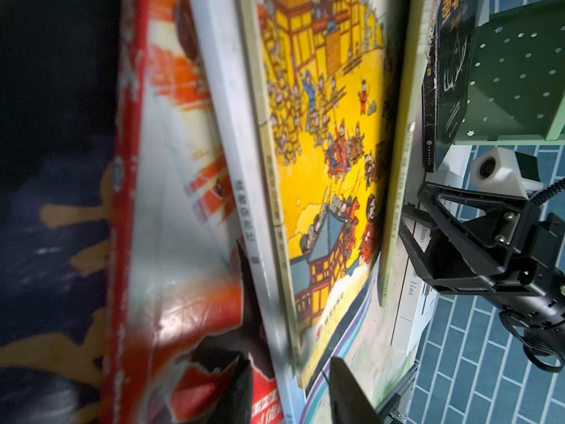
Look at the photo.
- Give me the depth of the spot at (474, 183).
- 9 inches
- Give me the depth of the spot at (62, 155).
- 2 inches
- Give me the depth of the spot at (340, 407).
- 3 inches
- Give me the depth of the spot at (442, 277).
- 8 inches
- Give me the depth of the spot at (384, 154).
- 5 inches
- Distance, the spot at (442, 277) to the spot at (102, 272)?
- 10 inches
